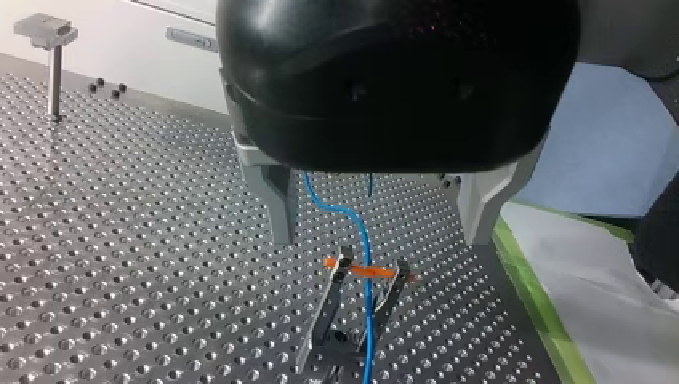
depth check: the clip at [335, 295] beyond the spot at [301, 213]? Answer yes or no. No.
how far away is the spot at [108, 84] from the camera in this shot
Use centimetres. From the viewpoint of this photo, the spot at [108, 84] is 68.8 cm away.
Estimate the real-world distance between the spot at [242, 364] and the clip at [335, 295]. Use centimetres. Going straight from the spot at [242, 364] to the clip at [335, 295] covers 17.9 cm.
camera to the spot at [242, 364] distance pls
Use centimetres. The spot at [242, 364] appears at a camera distance of 34.5 cm.
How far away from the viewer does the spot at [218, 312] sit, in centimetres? The spot at [218, 312] appears at a camera distance of 37.6 cm.
